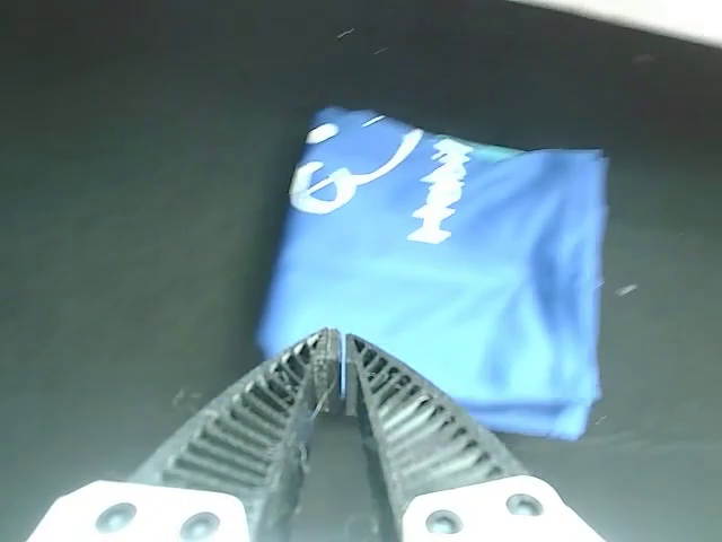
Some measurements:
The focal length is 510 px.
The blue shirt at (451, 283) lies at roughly 28.5 centimeters from the camera.
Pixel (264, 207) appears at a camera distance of 31.6 centimeters.
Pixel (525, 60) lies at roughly 36.3 centimeters from the camera.
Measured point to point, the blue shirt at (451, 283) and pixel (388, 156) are 8.4 centimeters apart.
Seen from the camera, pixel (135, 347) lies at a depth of 29.1 centimeters.
